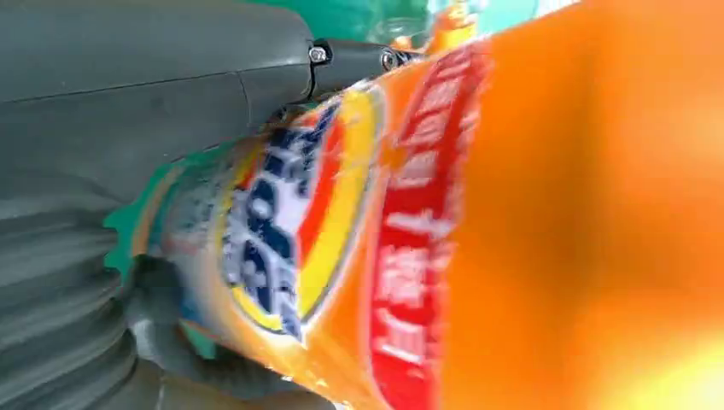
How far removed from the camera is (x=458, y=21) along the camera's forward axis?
41.4 centimetres

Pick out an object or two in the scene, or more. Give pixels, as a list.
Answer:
- blurred orange plastic bottle (512,222)
